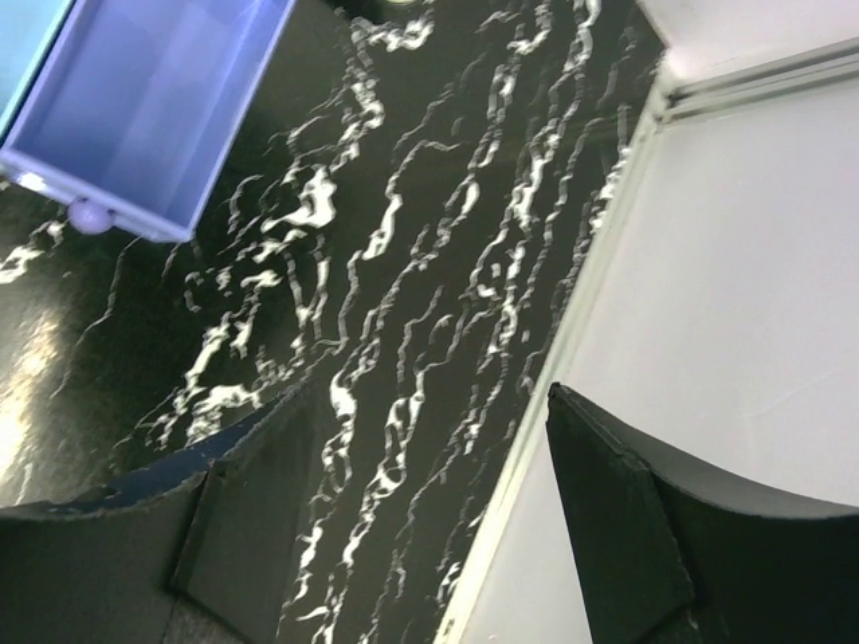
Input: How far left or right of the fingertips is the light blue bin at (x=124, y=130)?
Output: left: 0.167 metres
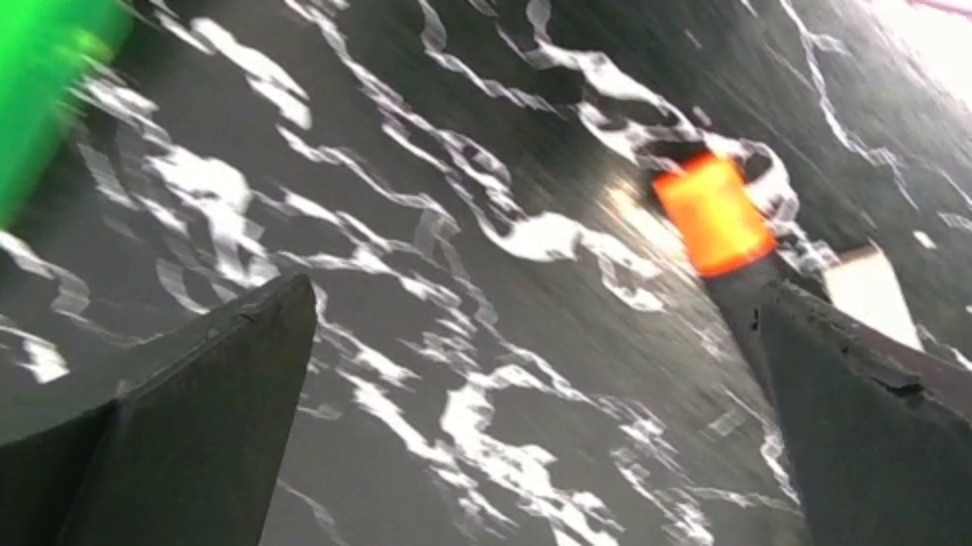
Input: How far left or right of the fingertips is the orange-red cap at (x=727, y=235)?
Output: right: 0.060 metres
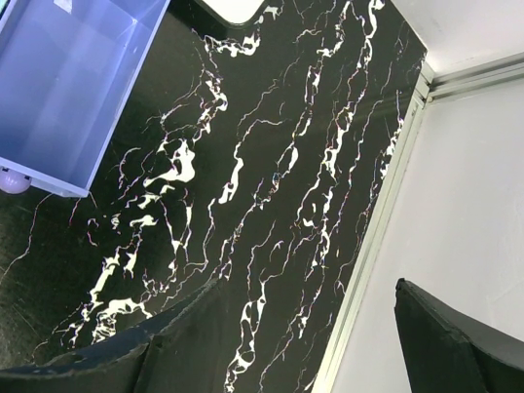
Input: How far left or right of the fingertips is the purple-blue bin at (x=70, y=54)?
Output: left: 0.188 metres
